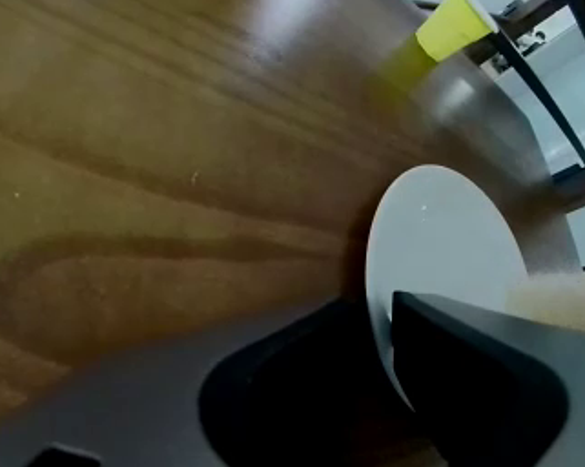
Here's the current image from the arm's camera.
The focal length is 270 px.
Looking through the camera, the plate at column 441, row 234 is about fifteen centimetres away.
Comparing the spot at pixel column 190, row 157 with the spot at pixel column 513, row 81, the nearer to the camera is the spot at pixel column 190, row 157.
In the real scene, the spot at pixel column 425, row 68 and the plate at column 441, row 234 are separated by nineteen centimetres, point to point.
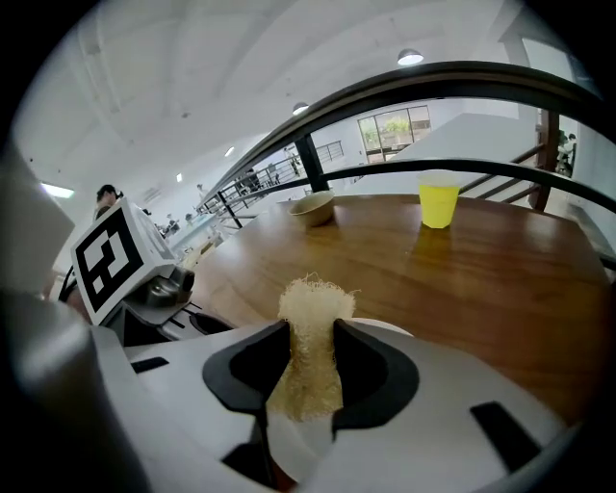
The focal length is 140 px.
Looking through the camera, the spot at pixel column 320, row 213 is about thirty-one centimetres away.
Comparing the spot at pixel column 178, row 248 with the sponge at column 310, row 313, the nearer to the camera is the sponge at column 310, row 313.
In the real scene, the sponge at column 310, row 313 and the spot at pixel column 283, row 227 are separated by thirty-four centimetres, point to point.
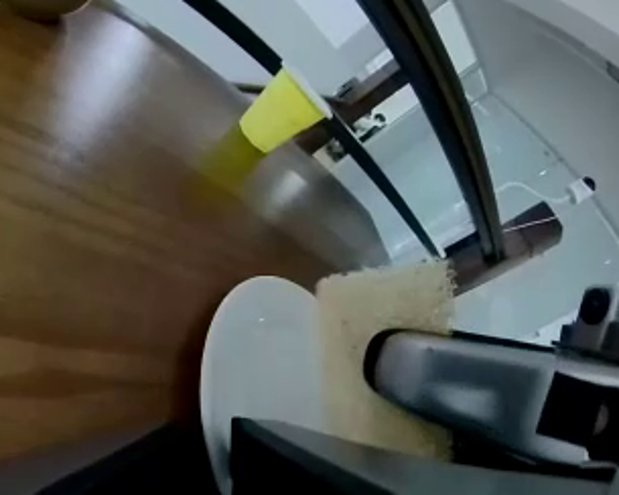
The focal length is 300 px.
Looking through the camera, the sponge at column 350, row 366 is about twelve centimetres away.
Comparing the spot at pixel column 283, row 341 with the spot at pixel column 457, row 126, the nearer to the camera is the spot at pixel column 283, row 341.
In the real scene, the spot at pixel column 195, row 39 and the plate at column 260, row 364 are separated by one hundred ninety-six centimetres, point to point.
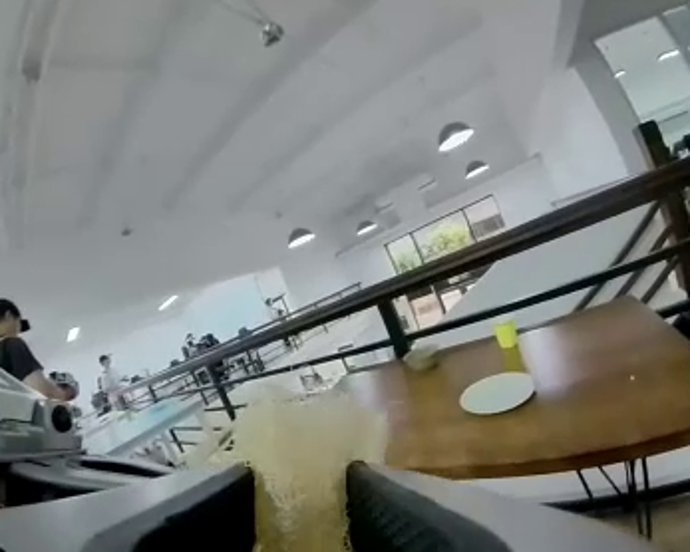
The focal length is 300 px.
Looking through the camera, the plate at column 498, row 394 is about fifty-nine centimetres away.
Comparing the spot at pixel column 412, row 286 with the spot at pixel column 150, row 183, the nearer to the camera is the spot at pixel column 412, row 286.
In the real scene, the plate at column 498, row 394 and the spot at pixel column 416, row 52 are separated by four hundred sixty-five centimetres, point to point.
